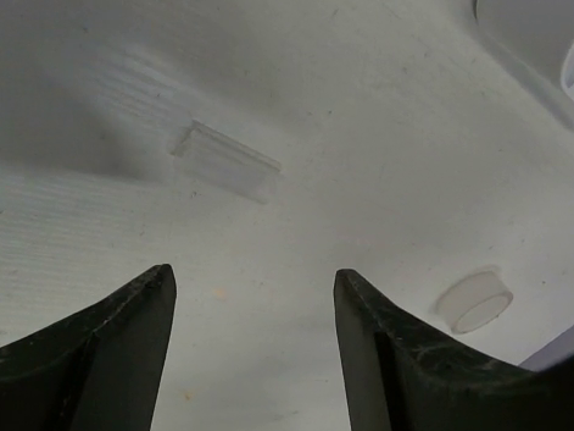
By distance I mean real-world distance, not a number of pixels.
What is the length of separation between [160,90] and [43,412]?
0.338 feet

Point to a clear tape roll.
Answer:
[475,300]

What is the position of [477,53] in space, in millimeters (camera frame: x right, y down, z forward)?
(72, -62, 185)

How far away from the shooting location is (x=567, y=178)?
0.949 feet

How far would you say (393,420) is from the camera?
0.073 metres

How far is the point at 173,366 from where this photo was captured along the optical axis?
268 mm

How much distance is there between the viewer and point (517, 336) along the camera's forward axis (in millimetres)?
498

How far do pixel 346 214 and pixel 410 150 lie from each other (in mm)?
41

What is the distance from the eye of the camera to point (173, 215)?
0.183 meters

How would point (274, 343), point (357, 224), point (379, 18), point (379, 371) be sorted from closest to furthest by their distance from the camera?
point (379, 371)
point (379, 18)
point (357, 224)
point (274, 343)

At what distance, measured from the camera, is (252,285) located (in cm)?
23.9

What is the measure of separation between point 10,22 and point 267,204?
11.3 centimetres

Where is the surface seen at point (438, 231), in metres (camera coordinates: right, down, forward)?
(0.085, 0.009, 0.274)

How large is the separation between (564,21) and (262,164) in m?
0.105

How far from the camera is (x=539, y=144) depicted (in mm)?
249

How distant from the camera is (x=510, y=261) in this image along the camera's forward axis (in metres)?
0.347

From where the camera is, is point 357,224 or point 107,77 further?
point 357,224

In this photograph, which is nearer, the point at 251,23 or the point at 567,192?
the point at 251,23
